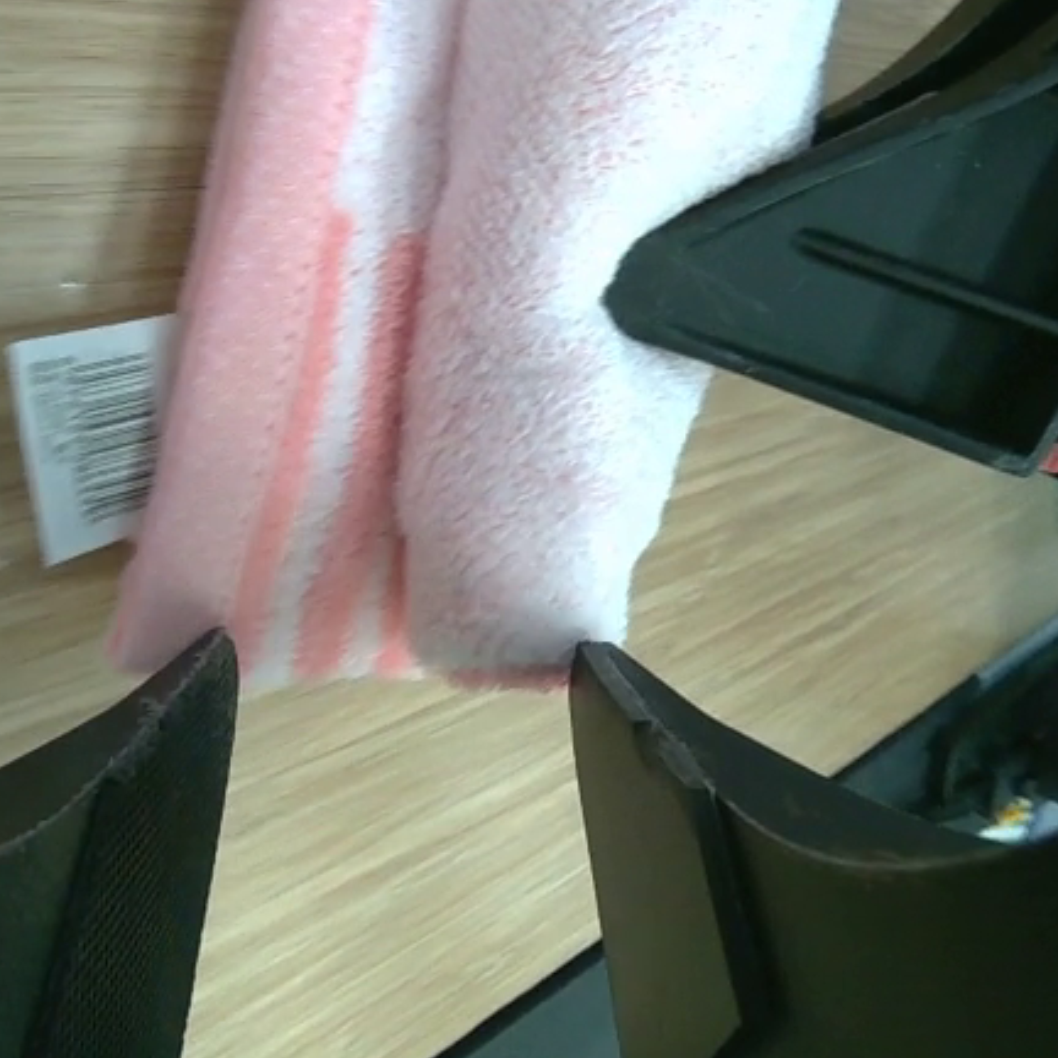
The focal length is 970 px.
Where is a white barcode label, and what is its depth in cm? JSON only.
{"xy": [84, 385], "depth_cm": 14.5}
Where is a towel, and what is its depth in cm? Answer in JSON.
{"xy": [417, 468], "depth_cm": 15.3}
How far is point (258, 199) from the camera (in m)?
0.14
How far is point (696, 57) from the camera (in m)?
0.14
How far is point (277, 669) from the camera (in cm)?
16.2
